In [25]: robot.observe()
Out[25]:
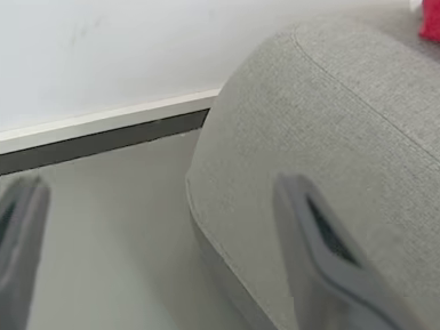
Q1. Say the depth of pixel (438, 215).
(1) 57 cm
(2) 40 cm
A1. (2) 40 cm

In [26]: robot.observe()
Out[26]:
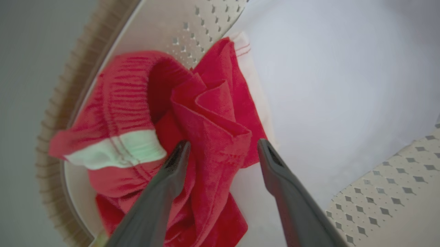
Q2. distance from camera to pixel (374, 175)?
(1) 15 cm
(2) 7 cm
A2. (1) 15 cm

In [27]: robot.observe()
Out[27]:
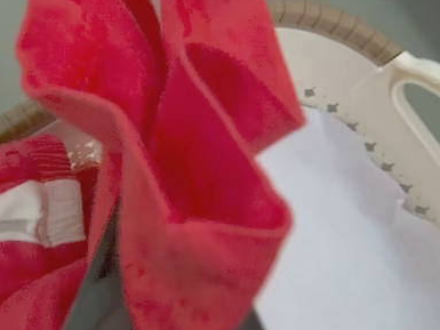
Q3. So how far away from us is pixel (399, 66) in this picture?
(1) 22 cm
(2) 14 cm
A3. (1) 22 cm

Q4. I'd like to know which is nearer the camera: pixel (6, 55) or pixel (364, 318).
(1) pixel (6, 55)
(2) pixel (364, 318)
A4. (2) pixel (364, 318)

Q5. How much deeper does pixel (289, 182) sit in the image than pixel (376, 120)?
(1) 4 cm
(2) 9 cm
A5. (1) 4 cm

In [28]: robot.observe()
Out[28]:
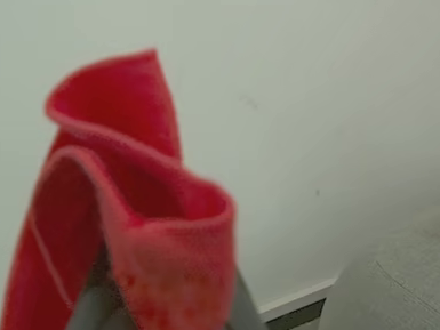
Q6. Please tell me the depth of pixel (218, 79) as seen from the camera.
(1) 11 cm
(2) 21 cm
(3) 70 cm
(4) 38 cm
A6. (3) 70 cm

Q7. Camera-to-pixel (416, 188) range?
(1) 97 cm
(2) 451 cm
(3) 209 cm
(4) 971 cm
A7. (1) 97 cm

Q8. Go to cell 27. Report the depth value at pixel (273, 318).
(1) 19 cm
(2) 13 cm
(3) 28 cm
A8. (3) 28 cm

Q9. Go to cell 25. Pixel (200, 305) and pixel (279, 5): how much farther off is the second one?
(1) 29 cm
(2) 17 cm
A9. (2) 17 cm

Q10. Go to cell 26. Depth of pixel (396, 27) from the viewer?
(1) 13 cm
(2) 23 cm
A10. (1) 13 cm

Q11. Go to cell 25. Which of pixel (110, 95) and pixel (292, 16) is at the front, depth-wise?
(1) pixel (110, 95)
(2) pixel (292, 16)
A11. (1) pixel (110, 95)

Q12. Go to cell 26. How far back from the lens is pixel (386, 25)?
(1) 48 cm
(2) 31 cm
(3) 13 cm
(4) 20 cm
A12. (3) 13 cm

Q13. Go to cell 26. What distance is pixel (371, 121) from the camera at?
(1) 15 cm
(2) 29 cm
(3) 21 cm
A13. (1) 15 cm

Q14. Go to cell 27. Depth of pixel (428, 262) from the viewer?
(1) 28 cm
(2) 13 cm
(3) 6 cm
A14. (1) 28 cm

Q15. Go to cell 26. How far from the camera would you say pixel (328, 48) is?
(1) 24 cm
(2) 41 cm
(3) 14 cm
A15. (3) 14 cm

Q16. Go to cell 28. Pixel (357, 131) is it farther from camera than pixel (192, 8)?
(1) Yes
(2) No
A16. (1) Yes

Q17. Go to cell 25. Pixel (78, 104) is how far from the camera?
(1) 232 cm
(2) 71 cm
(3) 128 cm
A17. (2) 71 cm

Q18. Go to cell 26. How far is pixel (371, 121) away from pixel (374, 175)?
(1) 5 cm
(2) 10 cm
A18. (1) 5 cm

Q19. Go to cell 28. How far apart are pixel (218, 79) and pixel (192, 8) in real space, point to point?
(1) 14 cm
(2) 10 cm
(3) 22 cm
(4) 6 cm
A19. (2) 10 cm

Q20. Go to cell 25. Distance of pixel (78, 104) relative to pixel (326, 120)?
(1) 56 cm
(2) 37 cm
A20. (2) 37 cm

